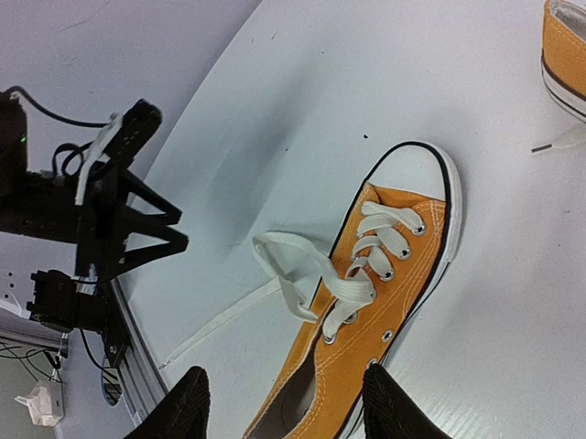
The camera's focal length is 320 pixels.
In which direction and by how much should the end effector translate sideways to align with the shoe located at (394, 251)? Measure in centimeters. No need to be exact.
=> For the fingers to line up with the shoe located at (394, 251), the hand should shift 6 centimetres to the right.
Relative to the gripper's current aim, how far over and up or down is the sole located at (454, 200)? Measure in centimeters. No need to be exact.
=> For a straight-on approach to the sole located at (454, 200), shift the end effector 11 centimetres to the right and 2 centimetres up.
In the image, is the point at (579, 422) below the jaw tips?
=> Yes.
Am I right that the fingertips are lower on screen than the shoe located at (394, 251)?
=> Yes.
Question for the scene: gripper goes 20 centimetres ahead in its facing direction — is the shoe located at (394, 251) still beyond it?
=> No.
